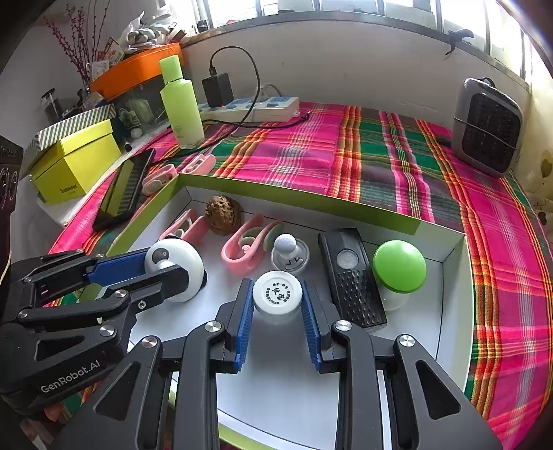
tray pixel: x=449, y=312
walnut pixel: x=223, y=215
